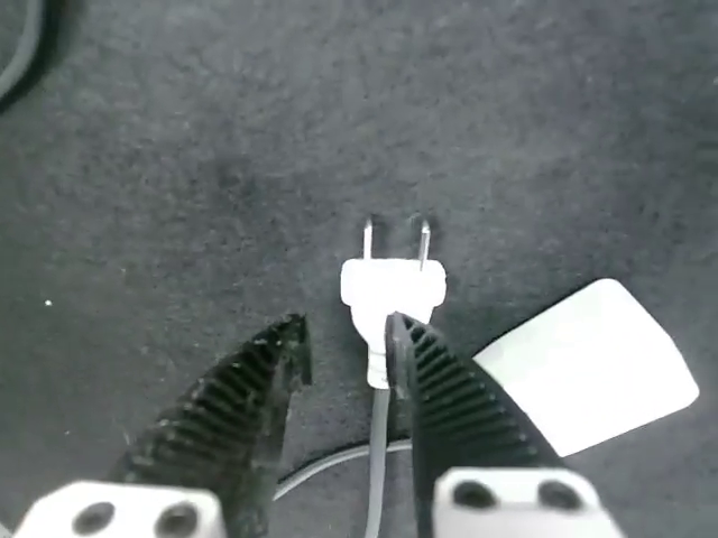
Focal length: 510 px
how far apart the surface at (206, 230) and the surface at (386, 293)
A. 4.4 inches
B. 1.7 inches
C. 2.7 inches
B
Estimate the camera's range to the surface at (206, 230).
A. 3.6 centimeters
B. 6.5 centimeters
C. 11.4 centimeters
C
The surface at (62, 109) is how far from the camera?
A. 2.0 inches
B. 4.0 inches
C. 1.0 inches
B
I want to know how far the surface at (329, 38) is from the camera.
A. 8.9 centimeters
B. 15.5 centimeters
A
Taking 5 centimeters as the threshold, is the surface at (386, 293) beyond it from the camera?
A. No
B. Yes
B
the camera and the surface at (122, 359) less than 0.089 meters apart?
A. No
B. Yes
A
